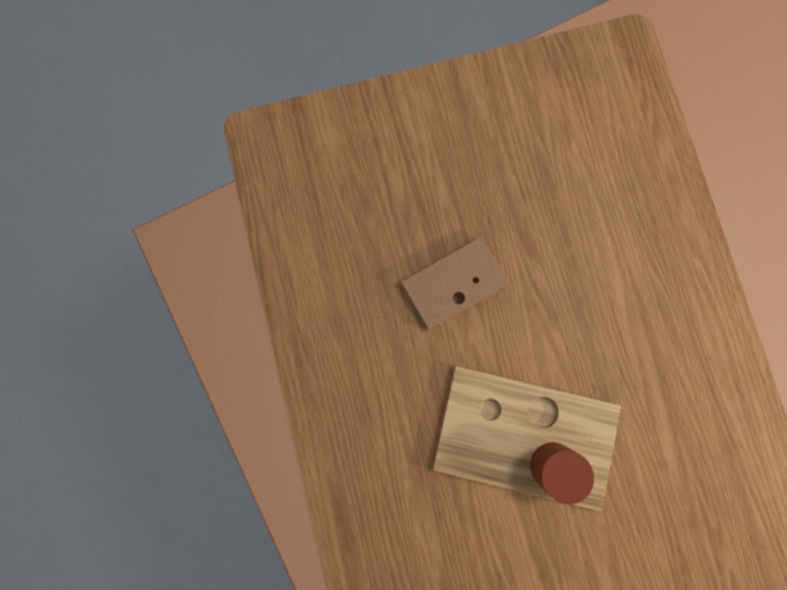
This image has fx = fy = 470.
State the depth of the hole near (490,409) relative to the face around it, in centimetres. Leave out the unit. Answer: 0.6
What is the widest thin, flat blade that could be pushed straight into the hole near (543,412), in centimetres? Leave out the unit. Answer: 2.4
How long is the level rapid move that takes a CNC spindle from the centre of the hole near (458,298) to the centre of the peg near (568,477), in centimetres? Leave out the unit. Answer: 14.7
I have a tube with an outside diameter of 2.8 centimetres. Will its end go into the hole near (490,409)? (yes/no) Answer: no
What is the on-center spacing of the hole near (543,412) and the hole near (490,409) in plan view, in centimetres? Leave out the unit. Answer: 4.1
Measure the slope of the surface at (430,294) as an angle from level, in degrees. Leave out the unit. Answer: 0
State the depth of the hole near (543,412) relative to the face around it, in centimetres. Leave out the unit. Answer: 0.5
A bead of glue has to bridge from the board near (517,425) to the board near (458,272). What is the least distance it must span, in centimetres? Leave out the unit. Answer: 3.5
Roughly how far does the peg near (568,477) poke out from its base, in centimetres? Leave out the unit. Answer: 3.0
